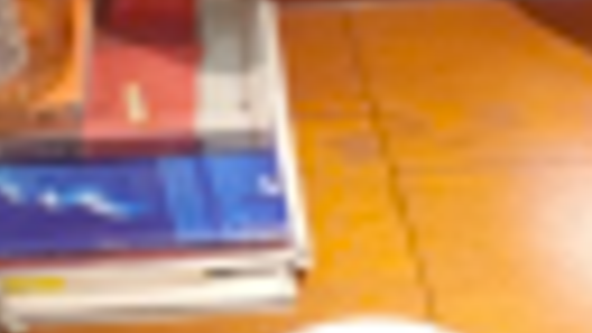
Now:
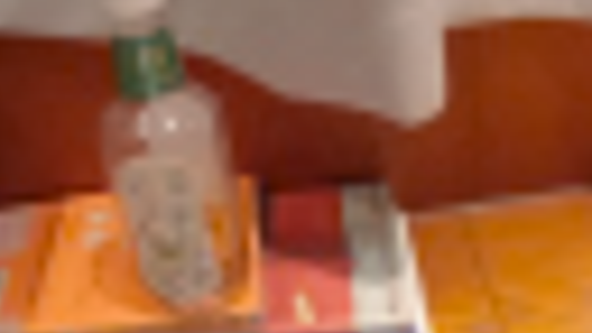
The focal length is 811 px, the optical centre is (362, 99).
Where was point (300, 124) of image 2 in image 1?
out of view
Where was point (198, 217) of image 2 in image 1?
out of view
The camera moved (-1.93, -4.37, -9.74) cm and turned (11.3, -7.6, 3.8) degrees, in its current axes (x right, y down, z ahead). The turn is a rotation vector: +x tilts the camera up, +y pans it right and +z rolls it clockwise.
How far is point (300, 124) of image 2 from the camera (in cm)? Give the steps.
Same point in image 1: out of view, so can't triangulate
Depth ≈ 57.4 cm
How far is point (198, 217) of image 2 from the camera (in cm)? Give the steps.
Same point in image 1: out of view, so can't triangulate
Depth ≈ 41.9 cm
